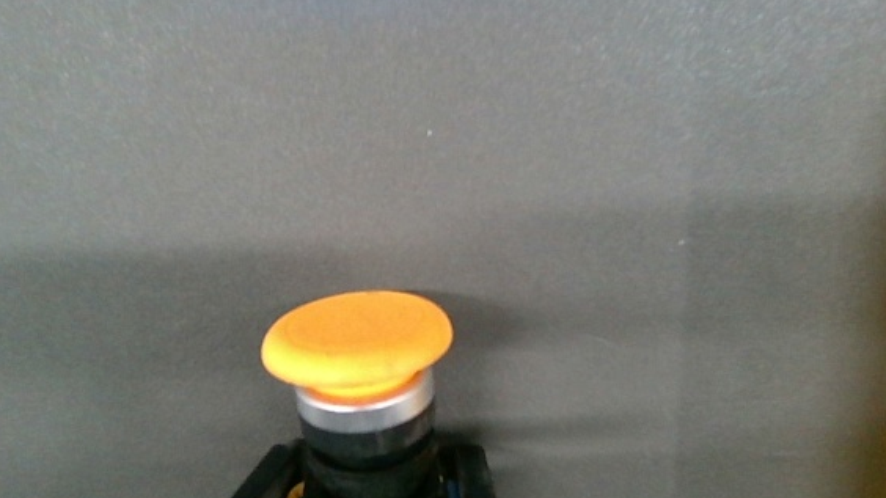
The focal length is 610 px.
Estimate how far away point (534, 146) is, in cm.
14.2
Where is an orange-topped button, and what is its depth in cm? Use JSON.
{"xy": [354, 347], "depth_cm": 12.5}
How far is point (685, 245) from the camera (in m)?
0.145
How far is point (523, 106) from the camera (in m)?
0.140
